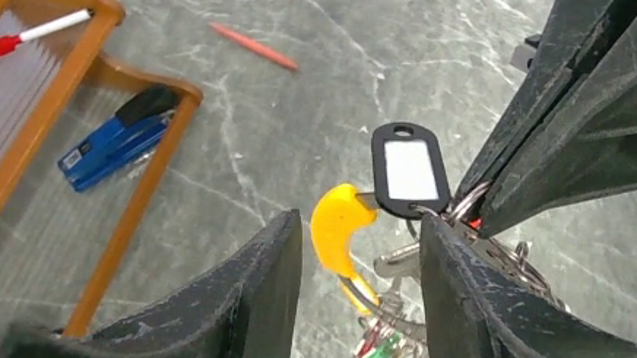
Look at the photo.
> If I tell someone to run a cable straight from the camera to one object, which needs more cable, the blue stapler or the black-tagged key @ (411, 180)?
The blue stapler.
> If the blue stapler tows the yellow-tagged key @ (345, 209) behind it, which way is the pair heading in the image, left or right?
Left.
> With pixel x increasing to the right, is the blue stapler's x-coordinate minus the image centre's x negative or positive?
Negative.
